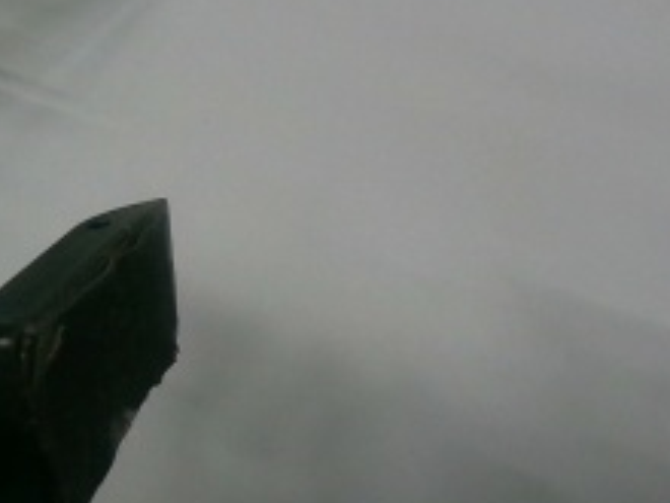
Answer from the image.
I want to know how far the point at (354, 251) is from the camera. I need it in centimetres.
15.3
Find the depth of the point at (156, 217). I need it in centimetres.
8.5
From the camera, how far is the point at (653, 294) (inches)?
5.9
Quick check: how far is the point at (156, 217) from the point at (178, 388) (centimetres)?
5.5
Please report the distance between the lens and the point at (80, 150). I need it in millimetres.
169
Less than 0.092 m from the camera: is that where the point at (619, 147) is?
Nope
